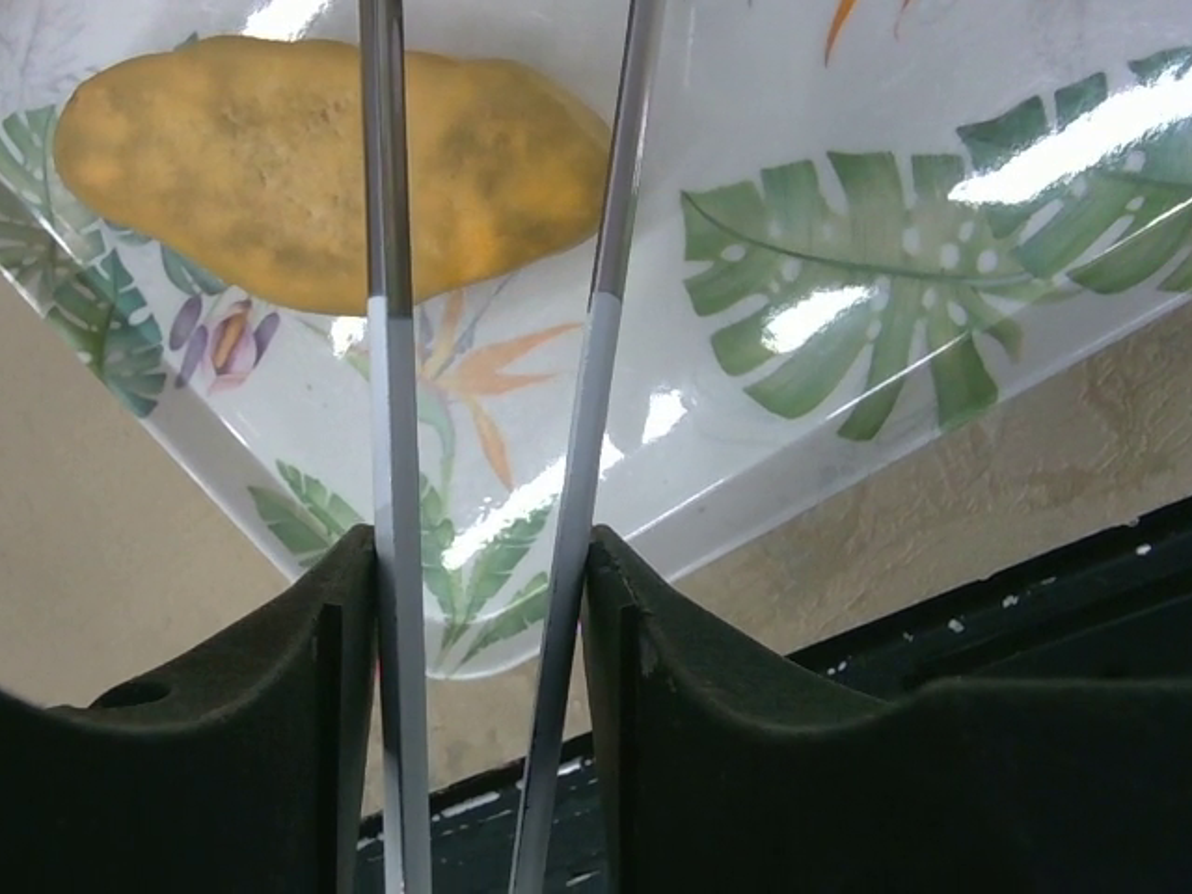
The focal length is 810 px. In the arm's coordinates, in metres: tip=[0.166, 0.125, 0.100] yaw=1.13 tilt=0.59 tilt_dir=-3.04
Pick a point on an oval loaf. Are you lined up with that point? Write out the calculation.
Oval loaf: pixel (321, 168)
Going straight down, the gripper lands at: (588, 399)
Offset right in the picture ≈ -0.052 m
Offset up in the picture ≈ 0.063 m
Picture right, in the arm's axes = (cos(yaw), sin(yaw)) = (cos(1.13), sin(1.13)) = (0.427, 0.904)
Picture up, in the arm's axes = (-sin(yaw), cos(yaw)) = (-0.904, 0.427)
Move = offset right × picture right + offset up × picture up = -0.052 × (0.427, 0.904) + 0.063 × (-0.904, 0.427) = (-0.079, -0.020) m
New position = tip + move = (0.166, 0.125) + (-0.079, -0.020) = (0.087, 0.105) m
Distance to move = √((-0.079)² + (-0.020)²) = 0.081 m
Lined up (within 0.02 m)? 0.081 ≥ 0.02, so no
